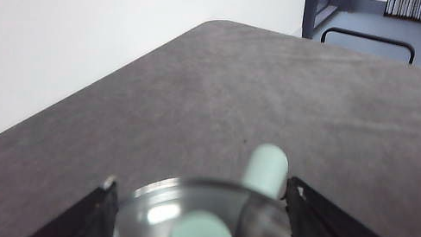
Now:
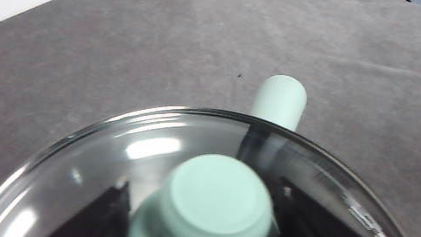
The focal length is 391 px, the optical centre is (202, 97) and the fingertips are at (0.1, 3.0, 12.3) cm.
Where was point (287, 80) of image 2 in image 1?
[272, 149]
